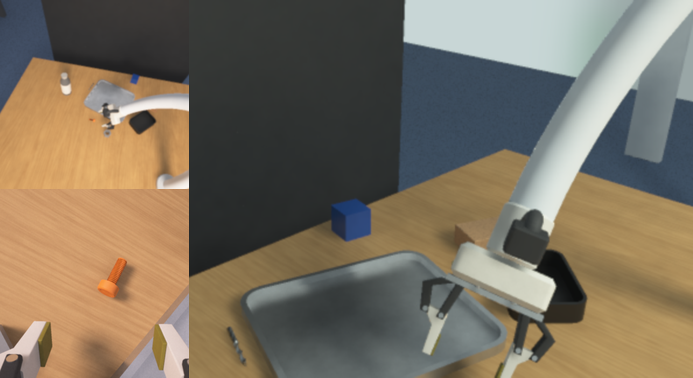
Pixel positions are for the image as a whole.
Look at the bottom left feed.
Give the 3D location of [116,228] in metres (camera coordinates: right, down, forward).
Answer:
(0.019, -0.046, 0.180)

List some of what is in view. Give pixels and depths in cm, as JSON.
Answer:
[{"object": "bolt", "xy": [110, 284], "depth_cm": 15.4}]

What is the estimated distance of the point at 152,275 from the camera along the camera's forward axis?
7.11 inches

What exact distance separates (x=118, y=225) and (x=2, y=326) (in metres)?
0.118

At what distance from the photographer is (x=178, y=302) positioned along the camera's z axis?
17.2 centimetres

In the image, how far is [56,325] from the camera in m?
0.154

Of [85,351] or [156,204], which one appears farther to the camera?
[156,204]

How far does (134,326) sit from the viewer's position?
0.553ft

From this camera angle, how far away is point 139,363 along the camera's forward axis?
0.151 metres

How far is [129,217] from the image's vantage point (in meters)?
0.185

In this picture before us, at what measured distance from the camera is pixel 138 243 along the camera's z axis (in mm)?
183

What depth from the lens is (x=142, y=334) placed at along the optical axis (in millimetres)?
169

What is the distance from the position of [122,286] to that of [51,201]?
8.8cm

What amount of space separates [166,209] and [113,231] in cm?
5.9

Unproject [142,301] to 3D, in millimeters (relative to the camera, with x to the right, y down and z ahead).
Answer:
(39, 15, 174)

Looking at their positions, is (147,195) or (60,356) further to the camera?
(147,195)

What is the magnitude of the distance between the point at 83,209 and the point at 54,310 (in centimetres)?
8.5
